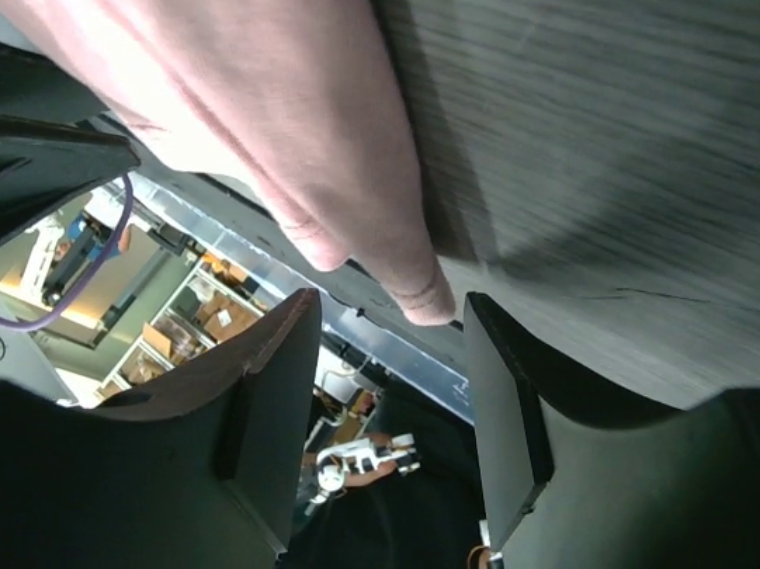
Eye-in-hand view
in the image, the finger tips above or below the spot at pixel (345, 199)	below
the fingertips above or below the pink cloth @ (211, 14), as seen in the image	below
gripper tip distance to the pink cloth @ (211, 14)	95mm
